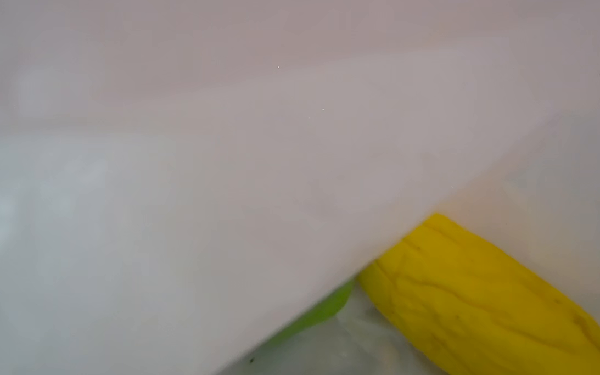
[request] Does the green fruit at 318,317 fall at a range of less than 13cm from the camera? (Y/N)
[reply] N
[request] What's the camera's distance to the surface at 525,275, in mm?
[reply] I'd estimate 137mm.
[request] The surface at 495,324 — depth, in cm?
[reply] 12.7cm, roughly.
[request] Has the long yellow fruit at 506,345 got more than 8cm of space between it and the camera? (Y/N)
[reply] Y
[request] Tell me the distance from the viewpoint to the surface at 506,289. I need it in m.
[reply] The surface at 506,289 sits about 0.132m away.
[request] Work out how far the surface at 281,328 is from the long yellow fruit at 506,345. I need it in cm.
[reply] Approximately 8.9cm.
